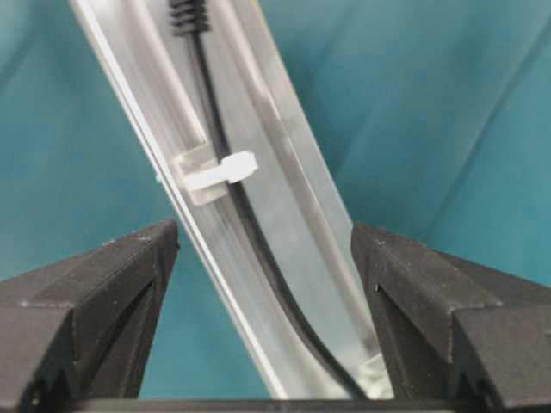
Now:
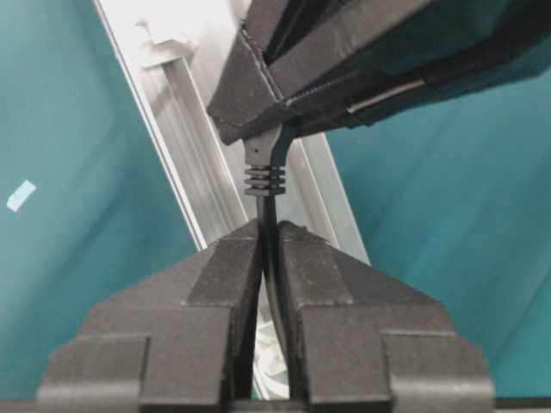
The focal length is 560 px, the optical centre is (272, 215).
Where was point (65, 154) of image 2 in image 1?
out of view
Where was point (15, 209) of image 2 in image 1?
out of view
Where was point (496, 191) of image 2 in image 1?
[421, 32]
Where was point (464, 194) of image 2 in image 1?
[389, 35]
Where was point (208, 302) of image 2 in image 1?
on the gripper
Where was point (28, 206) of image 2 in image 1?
out of view
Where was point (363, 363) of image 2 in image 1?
on the gripper
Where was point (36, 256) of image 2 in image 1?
out of view
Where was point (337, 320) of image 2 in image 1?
on the gripper
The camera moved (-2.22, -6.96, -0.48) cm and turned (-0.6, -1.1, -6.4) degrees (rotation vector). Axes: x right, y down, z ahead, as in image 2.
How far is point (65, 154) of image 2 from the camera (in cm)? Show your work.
Same point in image 1: out of view, so can't triangulate
Depth ~ 21.2 cm
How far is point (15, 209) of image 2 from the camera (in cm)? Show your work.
Same point in image 1: out of view, so can't triangulate
Depth ~ 20.9 cm
